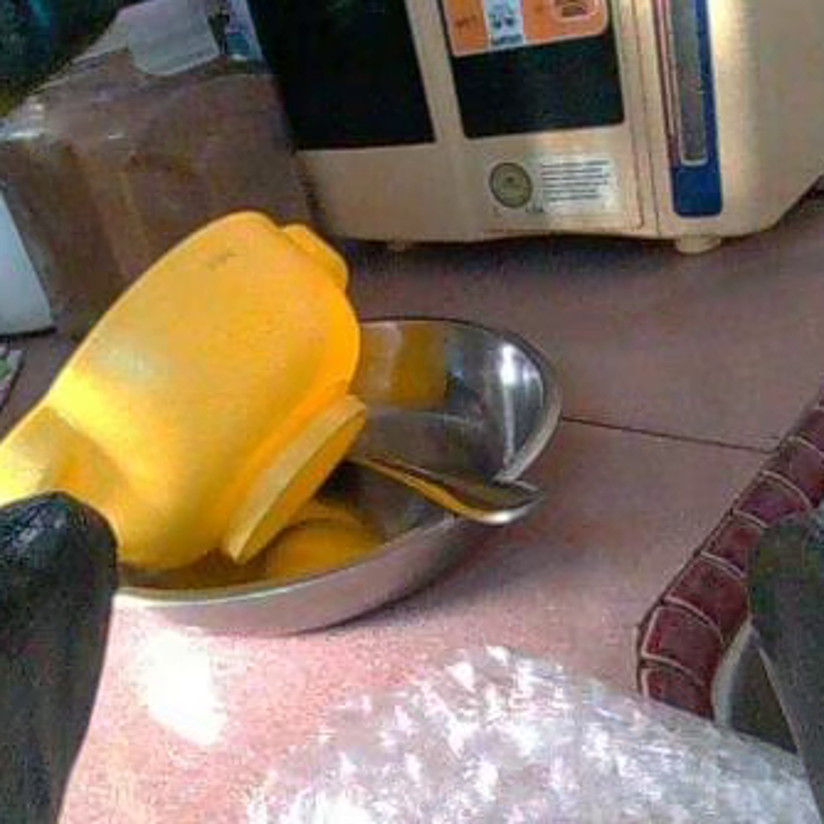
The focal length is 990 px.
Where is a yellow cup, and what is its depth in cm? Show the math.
Pixel: (203, 410)
Edge pixels: (87, 339), (297, 510)
Apparent span = √((297 - 87)² + (510 - 339)²) = 271 px
Actual span ≈ 7.0 cm
Distance from the camera = focal length × actual span / apparent span = 990 × 7.0 / 271 = 25.6 cm
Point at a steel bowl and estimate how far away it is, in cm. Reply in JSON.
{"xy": [460, 395], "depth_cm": 32.3}
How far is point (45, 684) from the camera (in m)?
0.081
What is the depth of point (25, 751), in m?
0.077
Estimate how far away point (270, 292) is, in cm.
25.6
